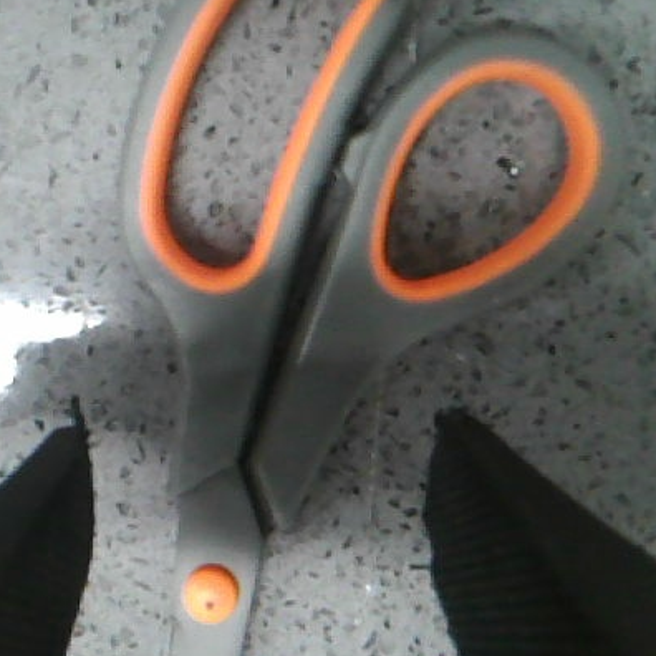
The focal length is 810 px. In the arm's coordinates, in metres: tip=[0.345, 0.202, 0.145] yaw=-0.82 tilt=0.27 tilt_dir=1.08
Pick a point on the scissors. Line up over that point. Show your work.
Scissors: pixel (277, 361)
Where the gripper would land: (281, 433)
Offset right in the picture ≈ 0.000 m
Offset up in the picture ≈ 0.012 m
Picture right, in the arm's axes = (cos(yaw), sin(yaw)) = (cos(-0.82), sin(-0.82)) = (0.682, -0.731)
Picture up, in the arm's axes = (-sin(yaw), cos(yaw)) = (0.731, 0.682)
Move = offset right * picture right + offset up * picture up = 0.000 * (0.682, -0.731) + 0.012 * (0.731, 0.682) = (0.009, 0.008) m
Target = tip + move = (0.345, 0.202) + (0.009, 0.008) = (0.354, 0.210) m
Length of the move = sqrt(0.009^2 + 0.008^2) = 0.012 m
Already lined up (within 0.02 m)? 0.012 < 0.02, so yes
